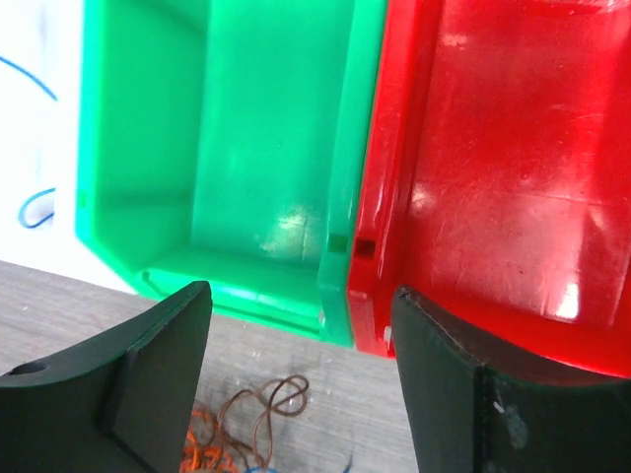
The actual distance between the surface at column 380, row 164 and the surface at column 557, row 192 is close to 10.2 centimeters.
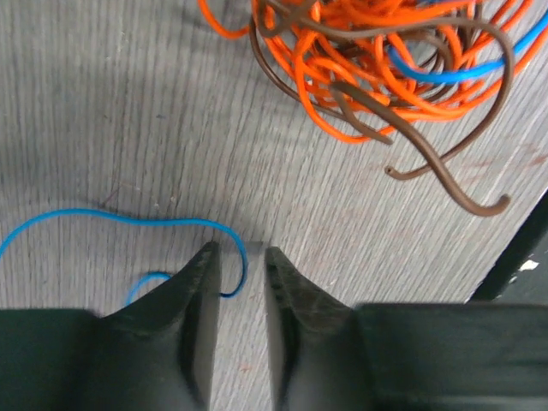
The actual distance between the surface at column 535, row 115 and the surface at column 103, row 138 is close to 16.2 centimeters.
